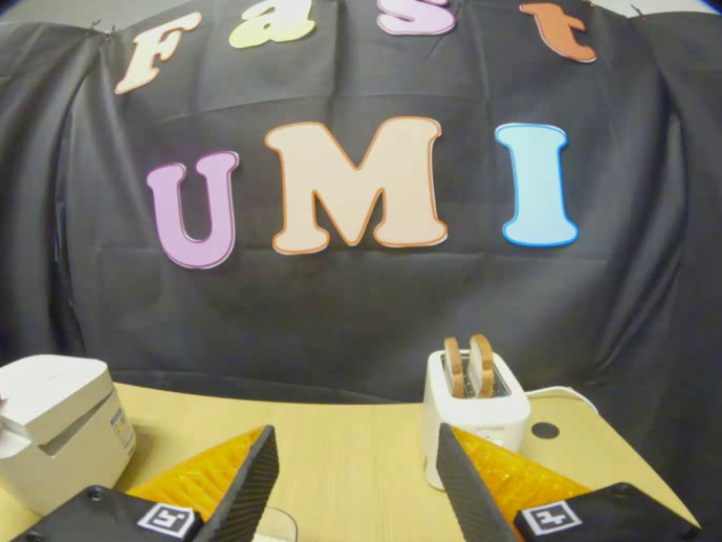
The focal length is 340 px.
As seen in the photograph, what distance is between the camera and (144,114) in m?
0.692

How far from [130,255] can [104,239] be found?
0.106 m

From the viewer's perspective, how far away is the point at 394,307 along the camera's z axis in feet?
2.398

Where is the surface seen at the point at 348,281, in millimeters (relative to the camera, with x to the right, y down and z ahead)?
(-27, 25, 726)

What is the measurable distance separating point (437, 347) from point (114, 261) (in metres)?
0.858

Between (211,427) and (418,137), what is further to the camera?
(418,137)

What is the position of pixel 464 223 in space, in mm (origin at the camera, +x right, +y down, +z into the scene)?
(219, -116, 691)

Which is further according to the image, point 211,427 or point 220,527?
point 211,427

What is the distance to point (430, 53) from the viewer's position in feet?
2.091

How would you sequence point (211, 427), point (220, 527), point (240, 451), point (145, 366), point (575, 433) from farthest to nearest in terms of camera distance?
point (145, 366) → point (211, 427) → point (575, 433) → point (240, 451) → point (220, 527)

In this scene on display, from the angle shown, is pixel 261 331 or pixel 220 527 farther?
pixel 261 331

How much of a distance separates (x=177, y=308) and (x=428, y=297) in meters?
0.611

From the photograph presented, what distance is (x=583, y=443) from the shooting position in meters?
0.423

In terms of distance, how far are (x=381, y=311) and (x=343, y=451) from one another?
13.78 inches

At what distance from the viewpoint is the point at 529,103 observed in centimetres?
63.9

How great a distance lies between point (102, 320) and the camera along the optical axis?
733 millimetres

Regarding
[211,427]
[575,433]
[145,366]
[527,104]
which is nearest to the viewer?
[575,433]

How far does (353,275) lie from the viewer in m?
0.723

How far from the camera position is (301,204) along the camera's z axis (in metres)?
0.693

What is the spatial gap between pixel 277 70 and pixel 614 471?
1133 mm

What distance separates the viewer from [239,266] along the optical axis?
736 millimetres

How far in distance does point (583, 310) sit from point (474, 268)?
0.947ft

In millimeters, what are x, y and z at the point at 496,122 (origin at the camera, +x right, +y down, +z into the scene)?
(302, -388, 656)
